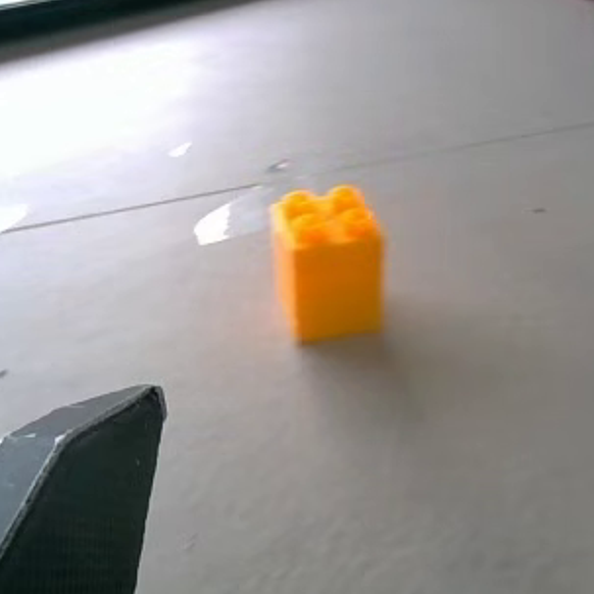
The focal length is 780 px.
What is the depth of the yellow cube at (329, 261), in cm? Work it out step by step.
Actual size ≈ 4.5 cm
Opposite edges: (322, 195), (338, 337)
Size in pixels = √((338 − 322)² + (337 − 195)²) = 143 px
Distance from the camera = focal length × actual size ÷ size in pixels = 780 × 4.5 ÷ 143 = 24.5 cm
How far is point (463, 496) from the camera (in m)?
0.20
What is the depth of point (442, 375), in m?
0.23
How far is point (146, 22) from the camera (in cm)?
53.3
